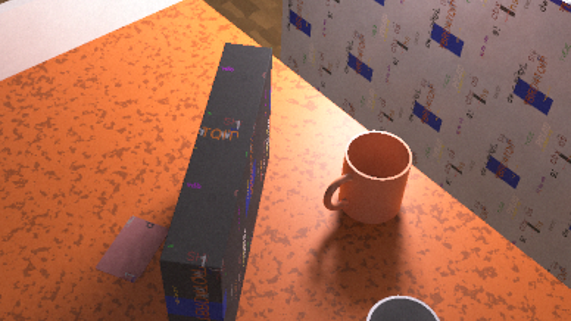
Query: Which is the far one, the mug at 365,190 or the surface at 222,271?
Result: The mug at 365,190
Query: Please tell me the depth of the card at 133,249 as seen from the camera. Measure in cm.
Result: 87.9 cm
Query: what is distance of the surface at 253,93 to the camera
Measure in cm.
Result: 79.7 cm
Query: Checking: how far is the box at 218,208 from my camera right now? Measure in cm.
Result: 68.8 cm
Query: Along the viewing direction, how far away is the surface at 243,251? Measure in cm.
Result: 81.2 cm
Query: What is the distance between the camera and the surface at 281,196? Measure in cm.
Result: 94.5 cm
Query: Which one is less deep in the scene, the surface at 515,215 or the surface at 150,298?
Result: The surface at 150,298
